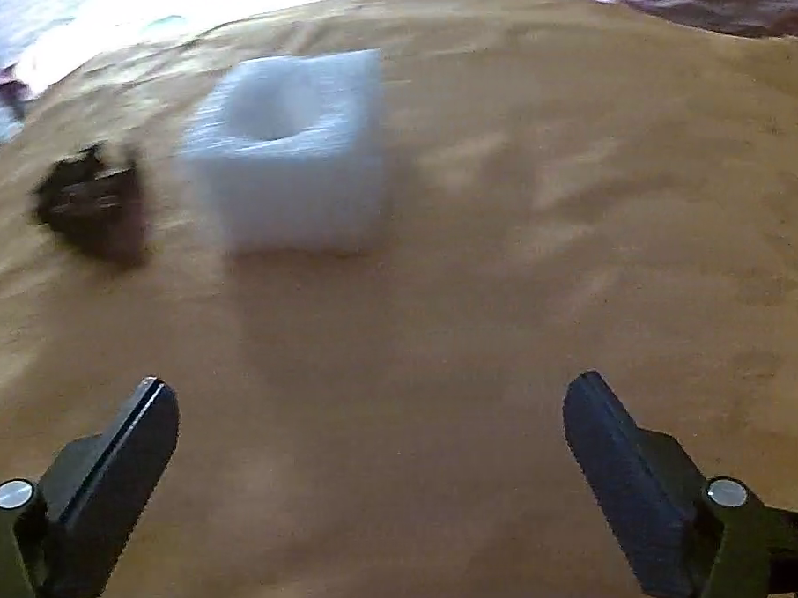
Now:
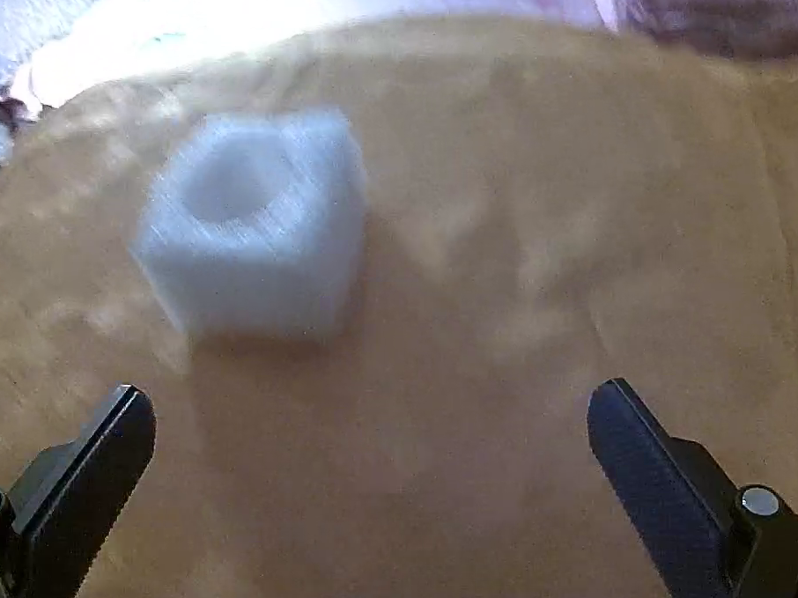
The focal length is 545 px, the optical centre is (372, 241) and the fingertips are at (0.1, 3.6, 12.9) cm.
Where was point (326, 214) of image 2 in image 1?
[360, 136]
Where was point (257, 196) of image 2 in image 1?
[296, 120]
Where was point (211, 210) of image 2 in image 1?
[254, 132]
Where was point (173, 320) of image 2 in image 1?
[214, 233]
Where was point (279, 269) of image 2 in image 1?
[324, 177]
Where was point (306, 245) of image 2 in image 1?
[344, 159]
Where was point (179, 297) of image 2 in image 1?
[224, 207]
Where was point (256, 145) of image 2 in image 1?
[293, 78]
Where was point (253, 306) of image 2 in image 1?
[293, 216]
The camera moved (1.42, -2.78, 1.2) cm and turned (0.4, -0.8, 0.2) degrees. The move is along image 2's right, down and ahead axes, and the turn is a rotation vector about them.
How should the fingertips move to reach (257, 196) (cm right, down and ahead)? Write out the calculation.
Match in image 1: (296, 120)
Lens distortion: small
Without the rotation = (296, 120) rotated by (-0.4, 0.8, -0.2) degrees = (303, 124)
Shift in y = 124 − 196 = -72 px
Pixels from centre = 124 − 241 = -117 px
Depth = (focal length × move down − pixels from centre × move ahead) / shift = (545 × (-2.78) − (-117) × 1.2) / (-72) = (-1515.1 − (-140.4)) / (-72) = -1374.7 / (-72) = 19.1 cm
Right of the camera = (x − centre x) × depth / focal length = (257 − 372) × 19.1 / 545 = -4.0 cm
Down from the camera = (y − centre y) × depth / focal length = (196 − 241) × 19.1 / 545 = -1.6 cm
Offset = (right, down, depth) − fingertips = (-4.0, -1.6, 19.1) − (0.1, 3.6, 12.9) = (-4.1, -5.2, 6.2) cm
If I closed now, would that point be between the fingertips? no
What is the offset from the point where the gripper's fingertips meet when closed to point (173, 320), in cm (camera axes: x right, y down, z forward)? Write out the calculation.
Match in image 1: (214, 233)
Lens distortion: small
Without the rotation = (214, 233) rotated by (-0.4, 0.8, -0.2) degrees = (222, 237)
Shift in y = 237 − 320 = -83 px
Pixels from centre = 237 − 241 = -4 px
Depth = (focal length × move down − pixels from centre × move ahead) / shift = (545 × (-2.78) − (-4) × 1.2) / (-83) = (-1515.1 − (-4.8)) / (-83) = -1510.3 / (-83) = 18.2 cm
Right of the camera ≈ -7.1 cm
Down from the camera ≈ 2.8 cm
Offset = (right, down, depth) − fingertips = (-7.1, 2.8, 18.2) − (0.1, 3.6, 12.9) = (-7.2, -0.8, 5.3) cm
If I closed now, would that point be between the fingertips? no
